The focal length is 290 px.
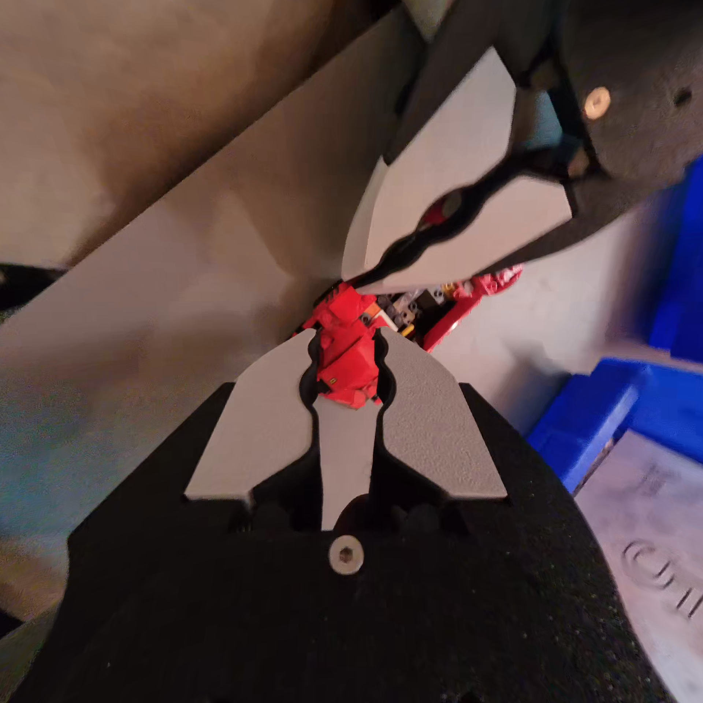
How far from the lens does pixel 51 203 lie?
0.485 feet

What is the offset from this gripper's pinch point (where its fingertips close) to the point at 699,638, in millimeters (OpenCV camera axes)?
(217, 186, 38)

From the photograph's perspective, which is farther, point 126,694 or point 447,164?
point 447,164

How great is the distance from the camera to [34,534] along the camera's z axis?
156 mm

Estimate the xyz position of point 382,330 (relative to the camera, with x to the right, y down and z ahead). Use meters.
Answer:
(0.013, -0.009, 0.123)

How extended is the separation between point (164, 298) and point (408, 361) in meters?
0.132

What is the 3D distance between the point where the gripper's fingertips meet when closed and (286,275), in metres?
0.056

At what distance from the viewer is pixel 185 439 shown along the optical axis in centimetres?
7.5

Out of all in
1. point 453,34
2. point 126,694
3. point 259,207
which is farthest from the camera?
point 259,207

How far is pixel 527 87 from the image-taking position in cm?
8.9

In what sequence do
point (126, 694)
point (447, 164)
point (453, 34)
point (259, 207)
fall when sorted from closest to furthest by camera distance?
point (126, 694)
point (453, 34)
point (447, 164)
point (259, 207)

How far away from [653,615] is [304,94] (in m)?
0.388

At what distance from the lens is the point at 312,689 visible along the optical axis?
37 mm

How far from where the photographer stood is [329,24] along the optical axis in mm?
165

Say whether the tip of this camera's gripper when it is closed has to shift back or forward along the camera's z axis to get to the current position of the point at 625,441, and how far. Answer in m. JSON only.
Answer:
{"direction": "forward", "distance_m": 0.109}

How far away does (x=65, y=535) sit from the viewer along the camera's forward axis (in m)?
0.160

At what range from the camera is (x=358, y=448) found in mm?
199

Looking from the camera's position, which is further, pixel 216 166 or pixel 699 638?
pixel 699 638

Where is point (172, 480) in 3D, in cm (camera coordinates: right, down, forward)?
(-4.0, 2.9, 6.5)

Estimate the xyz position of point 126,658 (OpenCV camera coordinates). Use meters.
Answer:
(-0.030, 0.041, 0.039)

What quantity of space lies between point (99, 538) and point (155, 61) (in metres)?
0.194

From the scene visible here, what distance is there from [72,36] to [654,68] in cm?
19.9

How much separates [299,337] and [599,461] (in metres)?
0.292

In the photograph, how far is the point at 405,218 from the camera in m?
0.116

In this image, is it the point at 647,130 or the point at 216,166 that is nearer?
the point at 647,130

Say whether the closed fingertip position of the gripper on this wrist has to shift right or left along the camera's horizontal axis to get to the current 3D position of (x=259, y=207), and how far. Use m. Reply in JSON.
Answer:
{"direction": "left", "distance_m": 0.048}

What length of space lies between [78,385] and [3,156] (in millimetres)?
105
